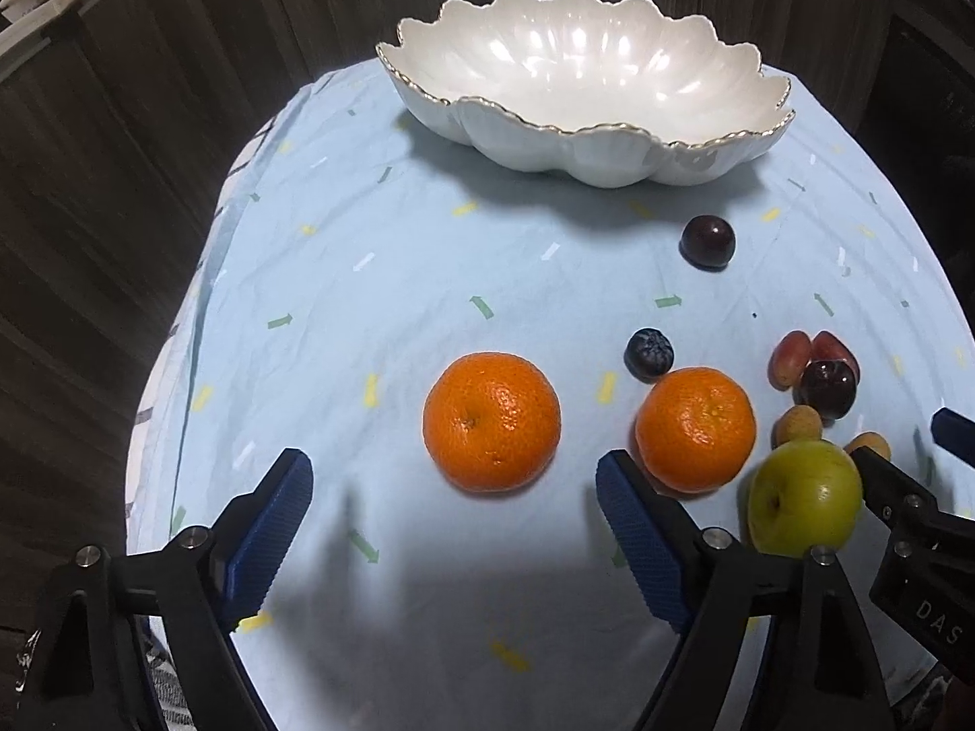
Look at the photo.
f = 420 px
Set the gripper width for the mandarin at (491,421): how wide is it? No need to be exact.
5 centimetres.

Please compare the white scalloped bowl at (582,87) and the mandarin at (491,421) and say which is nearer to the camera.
The mandarin.

